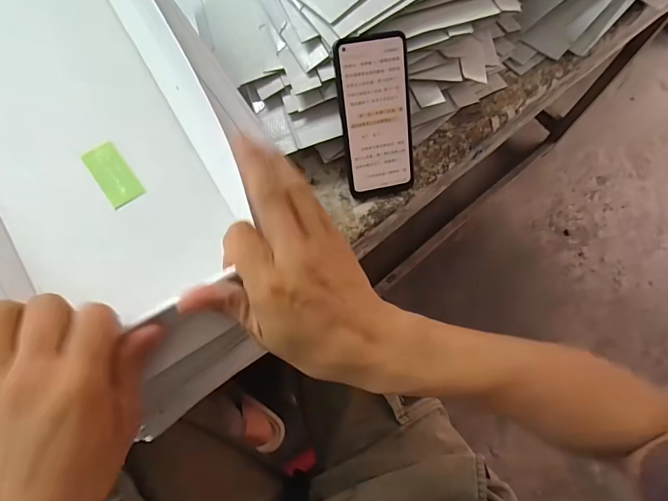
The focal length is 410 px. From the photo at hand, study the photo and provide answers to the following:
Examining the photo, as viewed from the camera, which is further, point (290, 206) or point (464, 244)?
point (464, 244)

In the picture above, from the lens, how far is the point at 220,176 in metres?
0.309

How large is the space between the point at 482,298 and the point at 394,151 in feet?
2.681

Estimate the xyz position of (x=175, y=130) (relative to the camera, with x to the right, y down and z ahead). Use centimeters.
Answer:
(-12.4, -9.4, 32.0)

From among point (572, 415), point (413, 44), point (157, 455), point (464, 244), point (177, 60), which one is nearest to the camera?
point (572, 415)

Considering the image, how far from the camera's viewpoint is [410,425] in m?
0.491

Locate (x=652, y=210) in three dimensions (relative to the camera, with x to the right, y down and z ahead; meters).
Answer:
(0.979, -0.122, 1.253)

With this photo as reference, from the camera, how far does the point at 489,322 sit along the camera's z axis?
1.144m

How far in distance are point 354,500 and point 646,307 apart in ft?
3.642

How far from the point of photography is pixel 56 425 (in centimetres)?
20.8

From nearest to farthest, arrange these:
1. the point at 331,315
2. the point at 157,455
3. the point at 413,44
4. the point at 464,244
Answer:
1. the point at 331,315
2. the point at 413,44
3. the point at 157,455
4. the point at 464,244

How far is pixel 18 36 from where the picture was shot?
32.3cm

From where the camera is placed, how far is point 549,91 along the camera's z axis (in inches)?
21.68

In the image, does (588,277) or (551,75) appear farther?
(588,277)

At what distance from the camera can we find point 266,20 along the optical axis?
0.464m

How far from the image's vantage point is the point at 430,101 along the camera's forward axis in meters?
0.447

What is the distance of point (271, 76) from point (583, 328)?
3.589ft

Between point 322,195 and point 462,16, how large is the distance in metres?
0.240

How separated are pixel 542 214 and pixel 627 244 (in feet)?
0.816

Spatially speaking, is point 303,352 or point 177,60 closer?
point 303,352

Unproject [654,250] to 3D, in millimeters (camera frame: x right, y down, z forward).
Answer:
(946, -1, 1206)

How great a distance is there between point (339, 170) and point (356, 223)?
7.0cm

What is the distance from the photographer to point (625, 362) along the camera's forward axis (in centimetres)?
108.1
